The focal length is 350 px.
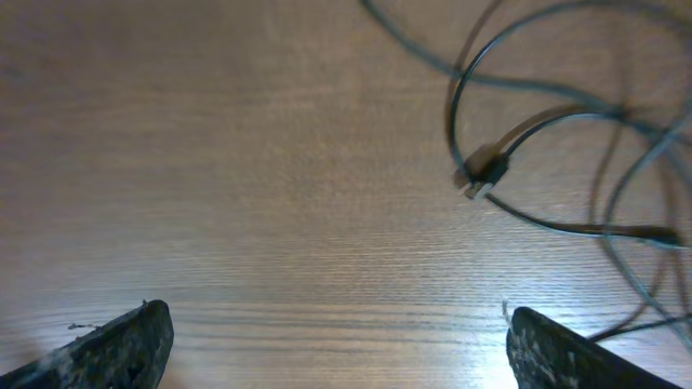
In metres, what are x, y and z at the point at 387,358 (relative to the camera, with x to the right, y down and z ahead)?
(0.032, 0.117, 0.247)

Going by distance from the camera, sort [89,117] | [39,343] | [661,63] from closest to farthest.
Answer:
[661,63]
[89,117]
[39,343]

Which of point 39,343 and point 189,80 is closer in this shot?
point 189,80

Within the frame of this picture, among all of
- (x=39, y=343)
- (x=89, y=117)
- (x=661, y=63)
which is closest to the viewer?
(x=661, y=63)

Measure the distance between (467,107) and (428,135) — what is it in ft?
0.10

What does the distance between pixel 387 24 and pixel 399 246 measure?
0.14m

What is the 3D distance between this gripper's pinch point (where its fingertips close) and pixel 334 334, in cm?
16.6

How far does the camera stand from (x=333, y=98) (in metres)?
0.23

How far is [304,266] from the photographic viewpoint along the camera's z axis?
243 millimetres

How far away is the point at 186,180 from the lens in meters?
0.24

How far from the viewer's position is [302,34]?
225 mm

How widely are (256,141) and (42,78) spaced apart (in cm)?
15.9

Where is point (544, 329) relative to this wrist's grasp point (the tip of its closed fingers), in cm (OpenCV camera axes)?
(4.6, -0.4, -1.6)

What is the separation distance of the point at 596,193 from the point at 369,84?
0.16 meters

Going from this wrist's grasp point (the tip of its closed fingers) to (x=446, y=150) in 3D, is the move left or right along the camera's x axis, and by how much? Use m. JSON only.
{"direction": "right", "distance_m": 0.067}

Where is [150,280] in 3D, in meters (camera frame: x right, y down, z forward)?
(-0.140, 0.064, 0.254)

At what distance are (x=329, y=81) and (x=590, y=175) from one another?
17.7 centimetres

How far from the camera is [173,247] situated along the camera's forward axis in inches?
9.83

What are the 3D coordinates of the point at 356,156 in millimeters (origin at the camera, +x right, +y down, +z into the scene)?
(9, -24, 231)

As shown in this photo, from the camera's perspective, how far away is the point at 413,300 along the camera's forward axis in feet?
0.79

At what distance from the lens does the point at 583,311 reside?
231mm

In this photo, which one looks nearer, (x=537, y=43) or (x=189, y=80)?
(x=537, y=43)

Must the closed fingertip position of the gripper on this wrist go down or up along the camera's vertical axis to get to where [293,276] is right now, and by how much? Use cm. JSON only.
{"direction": "down", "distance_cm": 2.3}

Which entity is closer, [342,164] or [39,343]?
[342,164]

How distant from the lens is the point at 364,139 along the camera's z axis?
9.03 inches

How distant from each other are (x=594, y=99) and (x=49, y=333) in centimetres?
41.8

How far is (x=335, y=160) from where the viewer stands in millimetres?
233
